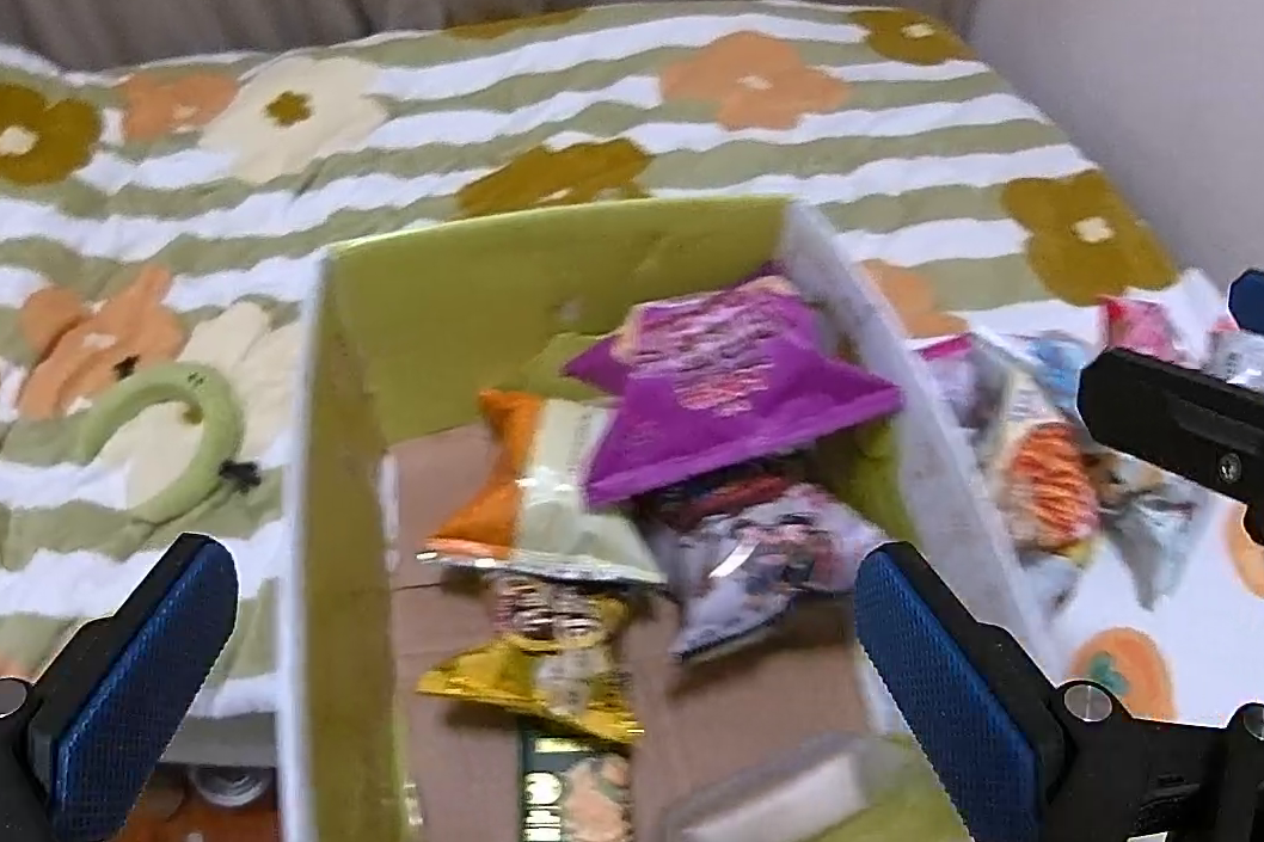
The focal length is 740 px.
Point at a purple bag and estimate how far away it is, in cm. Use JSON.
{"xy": [724, 378], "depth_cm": 30.5}
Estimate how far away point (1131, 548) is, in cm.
32.9
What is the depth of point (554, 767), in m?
0.28
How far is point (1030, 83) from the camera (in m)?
1.12
